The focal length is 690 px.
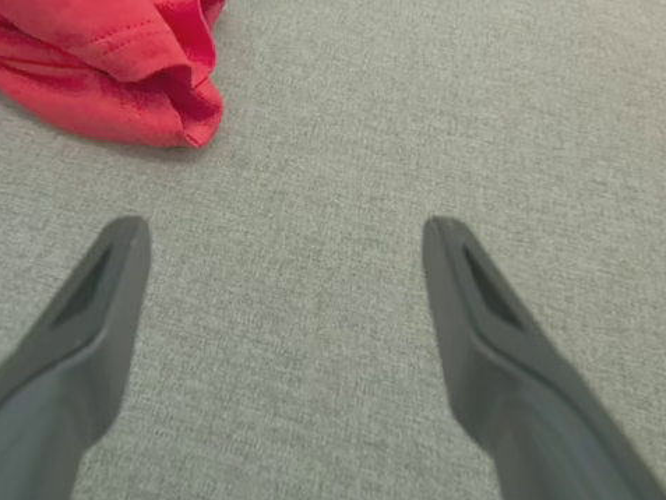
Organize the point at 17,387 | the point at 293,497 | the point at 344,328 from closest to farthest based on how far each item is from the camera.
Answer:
the point at 17,387, the point at 293,497, the point at 344,328

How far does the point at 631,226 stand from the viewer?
249 millimetres

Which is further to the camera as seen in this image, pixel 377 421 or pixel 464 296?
pixel 377 421

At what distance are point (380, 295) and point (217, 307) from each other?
0.050 metres

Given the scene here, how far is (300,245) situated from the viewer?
219mm

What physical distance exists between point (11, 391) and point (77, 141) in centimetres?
17.6

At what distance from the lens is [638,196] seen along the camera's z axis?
10.24 inches

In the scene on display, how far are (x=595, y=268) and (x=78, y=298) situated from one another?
190 mm

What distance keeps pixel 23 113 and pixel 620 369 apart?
0.215 metres

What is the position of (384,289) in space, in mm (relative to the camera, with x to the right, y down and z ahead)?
(16, 12, 215)

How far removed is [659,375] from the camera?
0.214m

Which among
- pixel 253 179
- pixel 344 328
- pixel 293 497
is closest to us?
pixel 293 497

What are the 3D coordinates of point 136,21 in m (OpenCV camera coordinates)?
(-0.063, -0.074, 0.210)

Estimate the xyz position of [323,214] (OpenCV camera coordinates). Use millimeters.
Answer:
(-3, -12, 229)

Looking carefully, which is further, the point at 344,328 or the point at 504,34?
the point at 504,34

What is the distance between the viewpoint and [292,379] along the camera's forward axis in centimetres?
19.3

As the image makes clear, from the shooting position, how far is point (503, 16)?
1.107ft

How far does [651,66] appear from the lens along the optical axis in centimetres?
32.6

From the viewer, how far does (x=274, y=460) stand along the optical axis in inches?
7.09

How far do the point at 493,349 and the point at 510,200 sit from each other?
0.570ft

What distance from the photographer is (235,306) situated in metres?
0.202

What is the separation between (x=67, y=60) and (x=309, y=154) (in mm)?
91
